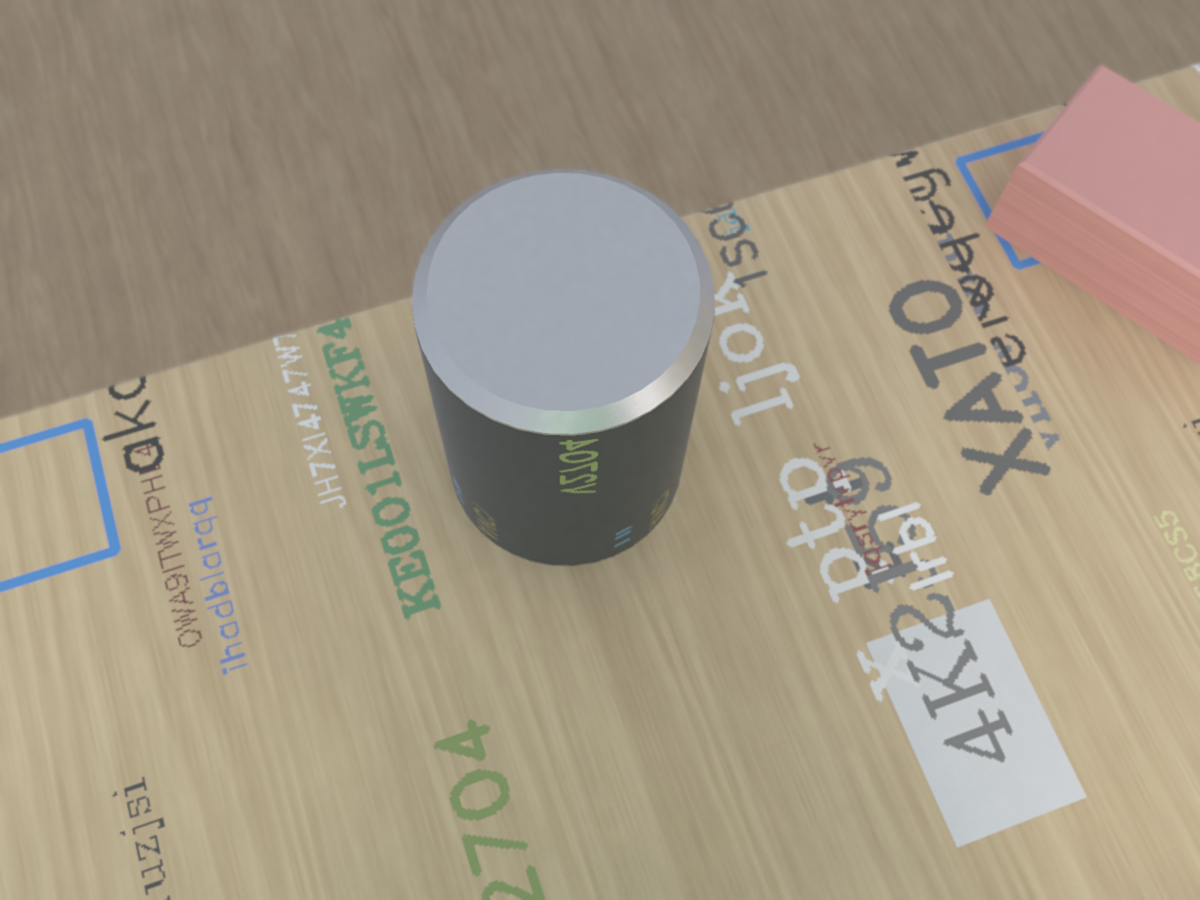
The straight-line distance between the spot at (567, 160) and the can at (564, 359) is 118 cm.
Of the spot at (462, 425) and the spot at (635, 647), the one farther from the camera is the spot at (635, 647).
The estimated depth of the can at (564, 359) from the camera is 30 cm.
Straight-line distance, the spot at (1005, 110) to the spot at (440, 565): 128 cm.
